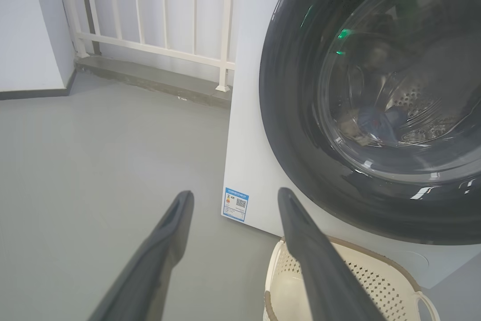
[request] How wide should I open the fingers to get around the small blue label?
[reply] Approximately 2.6 inches
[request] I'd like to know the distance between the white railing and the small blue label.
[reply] Approximately 38.6 inches
